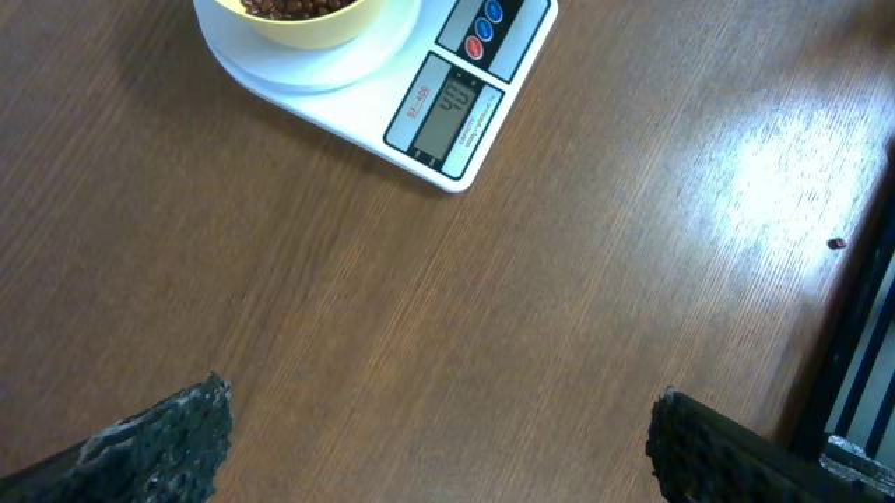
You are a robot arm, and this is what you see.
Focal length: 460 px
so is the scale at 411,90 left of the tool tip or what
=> yes
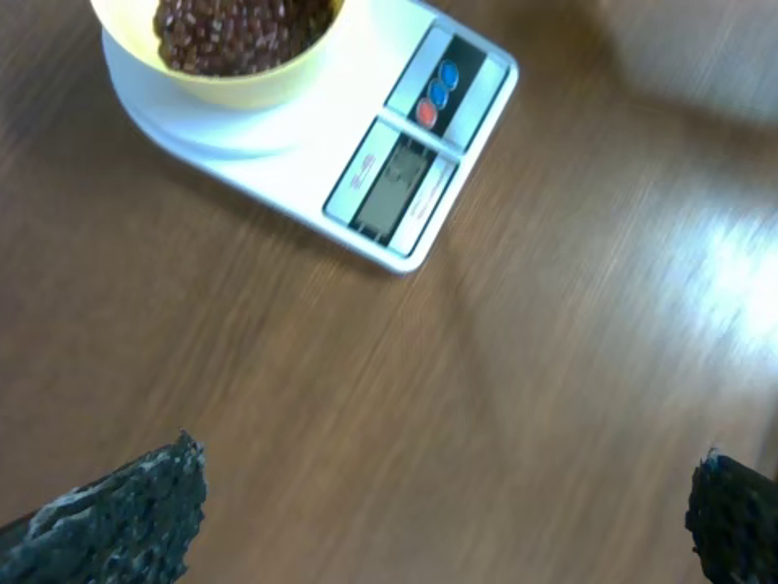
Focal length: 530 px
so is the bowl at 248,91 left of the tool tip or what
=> yes
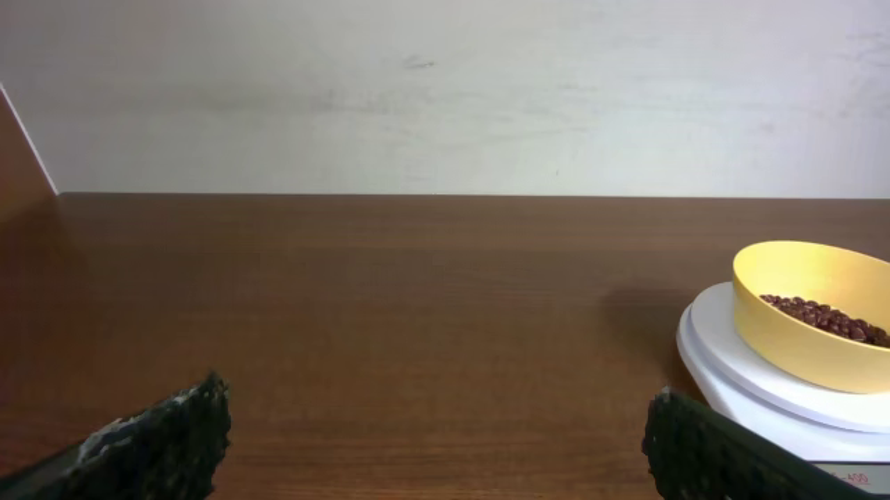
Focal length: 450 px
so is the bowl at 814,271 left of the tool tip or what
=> no
